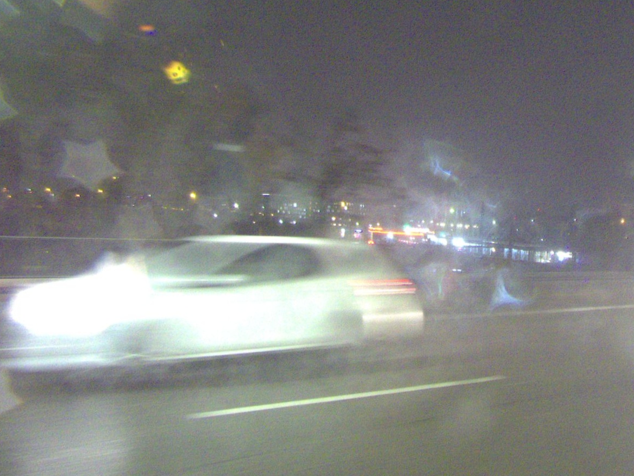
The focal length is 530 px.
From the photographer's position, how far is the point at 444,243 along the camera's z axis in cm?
1401

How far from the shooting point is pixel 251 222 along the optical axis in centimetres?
1777

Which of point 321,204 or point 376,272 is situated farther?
point 321,204

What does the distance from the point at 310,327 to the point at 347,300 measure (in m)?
0.53

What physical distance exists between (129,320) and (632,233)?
12424mm

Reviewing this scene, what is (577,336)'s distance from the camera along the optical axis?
7.63 metres

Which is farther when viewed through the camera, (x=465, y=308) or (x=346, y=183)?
(x=346, y=183)

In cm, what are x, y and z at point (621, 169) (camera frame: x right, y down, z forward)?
(804, -175, 1327)

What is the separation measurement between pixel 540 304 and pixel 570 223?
22.1 meters

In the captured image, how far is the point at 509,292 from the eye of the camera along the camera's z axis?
11.4 metres

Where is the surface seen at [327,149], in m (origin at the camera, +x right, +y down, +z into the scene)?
(0.36, -2.78, 17.64)

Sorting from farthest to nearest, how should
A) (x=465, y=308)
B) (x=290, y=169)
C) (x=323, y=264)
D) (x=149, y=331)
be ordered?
(x=290, y=169), (x=465, y=308), (x=323, y=264), (x=149, y=331)

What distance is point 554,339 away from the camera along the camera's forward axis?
757 centimetres

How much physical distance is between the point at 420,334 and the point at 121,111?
11.1m

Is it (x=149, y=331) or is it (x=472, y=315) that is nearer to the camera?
(x=149, y=331)

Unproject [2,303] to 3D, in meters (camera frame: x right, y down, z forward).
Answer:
(-5.01, 1.02, 9.36)

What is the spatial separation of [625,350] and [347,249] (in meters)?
3.98

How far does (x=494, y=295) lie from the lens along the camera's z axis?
443 inches

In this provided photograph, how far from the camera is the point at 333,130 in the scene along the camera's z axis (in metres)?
17.3

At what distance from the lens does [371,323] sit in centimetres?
644

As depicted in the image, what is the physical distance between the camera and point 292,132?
16.2m

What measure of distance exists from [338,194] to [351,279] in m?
10.8

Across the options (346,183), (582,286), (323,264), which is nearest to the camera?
(323,264)
